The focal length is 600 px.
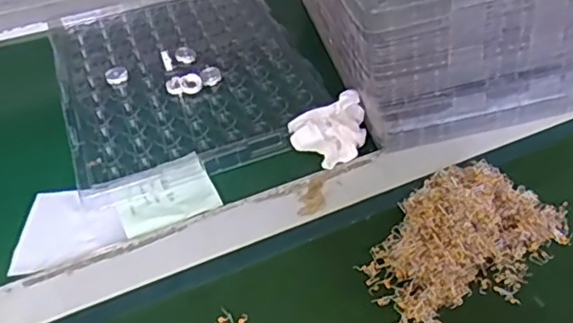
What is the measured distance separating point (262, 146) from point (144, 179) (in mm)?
112

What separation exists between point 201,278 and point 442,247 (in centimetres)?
18.7

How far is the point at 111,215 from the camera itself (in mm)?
554

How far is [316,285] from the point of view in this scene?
0.465m

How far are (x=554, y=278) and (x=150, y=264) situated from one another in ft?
1.039

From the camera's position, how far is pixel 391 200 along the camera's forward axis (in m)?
0.513

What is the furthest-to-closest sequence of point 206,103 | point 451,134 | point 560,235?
point 206,103
point 451,134
point 560,235

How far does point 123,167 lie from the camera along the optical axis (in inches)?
23.40

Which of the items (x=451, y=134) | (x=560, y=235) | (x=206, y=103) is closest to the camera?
(x=560, y=235)

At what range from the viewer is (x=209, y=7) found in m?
0.803

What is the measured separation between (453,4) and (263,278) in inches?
10.31

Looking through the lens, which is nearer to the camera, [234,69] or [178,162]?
[178,162]

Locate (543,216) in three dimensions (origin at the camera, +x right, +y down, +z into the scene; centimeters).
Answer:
(20.9, 4.5, 47.0)

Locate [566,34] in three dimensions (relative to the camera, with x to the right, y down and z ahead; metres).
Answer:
(0.254, -0.115, 0.514)

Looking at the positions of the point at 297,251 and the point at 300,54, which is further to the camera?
the point at 300,54

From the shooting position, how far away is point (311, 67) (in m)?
0.672

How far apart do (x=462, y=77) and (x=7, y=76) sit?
531 mm

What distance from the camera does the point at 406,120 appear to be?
54.3 centimetres

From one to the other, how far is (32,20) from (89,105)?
0.215m

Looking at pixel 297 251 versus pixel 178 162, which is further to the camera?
pixel 178 162

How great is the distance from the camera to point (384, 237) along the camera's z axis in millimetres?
491

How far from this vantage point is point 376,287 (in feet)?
1.505

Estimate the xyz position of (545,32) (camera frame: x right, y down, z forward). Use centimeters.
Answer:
(23.0, -11.5, 50.8)
